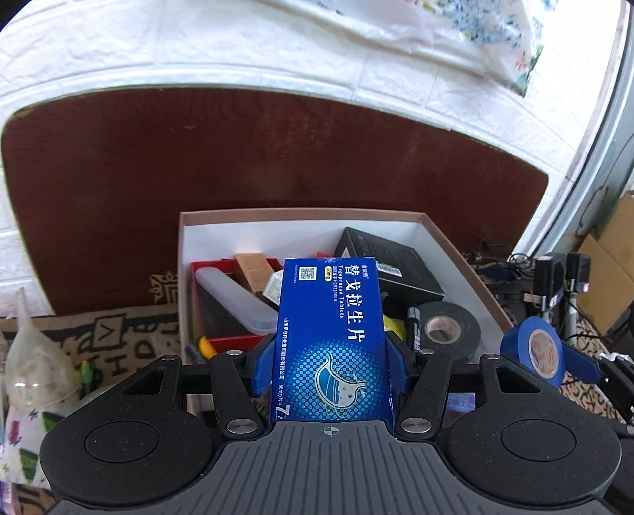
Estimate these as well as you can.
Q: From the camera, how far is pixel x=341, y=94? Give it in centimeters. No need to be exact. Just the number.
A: 27
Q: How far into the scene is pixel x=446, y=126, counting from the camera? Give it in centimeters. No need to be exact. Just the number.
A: 33
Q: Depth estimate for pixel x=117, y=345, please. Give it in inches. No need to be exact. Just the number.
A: 10
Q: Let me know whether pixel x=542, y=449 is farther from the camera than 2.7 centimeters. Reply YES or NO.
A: YES
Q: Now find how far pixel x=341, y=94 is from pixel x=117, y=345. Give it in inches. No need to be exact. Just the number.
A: 15
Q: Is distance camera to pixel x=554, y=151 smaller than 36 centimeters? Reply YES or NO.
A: NO
